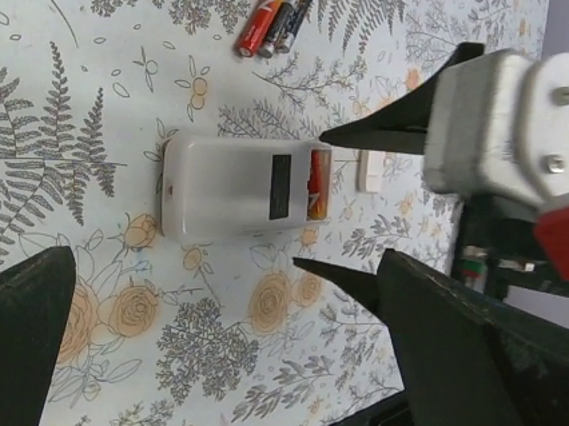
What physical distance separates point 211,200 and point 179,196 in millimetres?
19

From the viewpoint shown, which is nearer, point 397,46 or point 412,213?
point 397,46

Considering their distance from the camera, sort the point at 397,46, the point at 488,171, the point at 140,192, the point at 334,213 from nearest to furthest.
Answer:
the point at 488,171, the point at 140,192, the point at 334,213, the point at 397,46

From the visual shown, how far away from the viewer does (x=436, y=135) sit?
16.5 centimetres

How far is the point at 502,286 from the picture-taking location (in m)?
0.21

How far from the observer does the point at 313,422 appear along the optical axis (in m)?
0.40

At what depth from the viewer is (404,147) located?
0.29m

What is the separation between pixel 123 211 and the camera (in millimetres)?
242

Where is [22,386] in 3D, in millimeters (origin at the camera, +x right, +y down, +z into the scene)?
(-57, 38, 110)

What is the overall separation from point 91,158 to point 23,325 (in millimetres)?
128

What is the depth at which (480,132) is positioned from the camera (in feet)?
0.49

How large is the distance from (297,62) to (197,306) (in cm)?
16.0

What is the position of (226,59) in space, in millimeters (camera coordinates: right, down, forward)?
(-31, -83, 278)

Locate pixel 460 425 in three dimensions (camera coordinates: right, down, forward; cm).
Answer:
(3.3, 4.0, 10.4)

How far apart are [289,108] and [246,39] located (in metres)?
0.06

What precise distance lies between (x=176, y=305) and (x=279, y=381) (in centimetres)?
11.8

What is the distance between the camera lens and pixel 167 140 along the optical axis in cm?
25.6

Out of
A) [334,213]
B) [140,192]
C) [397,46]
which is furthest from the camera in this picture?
[397,46]

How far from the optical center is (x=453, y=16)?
1.593 feet

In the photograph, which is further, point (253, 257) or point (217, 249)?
point (253, 257)

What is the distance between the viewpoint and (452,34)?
48.8 cm

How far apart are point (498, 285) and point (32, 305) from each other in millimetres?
166

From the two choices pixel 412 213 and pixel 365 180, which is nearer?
pixel 365 180
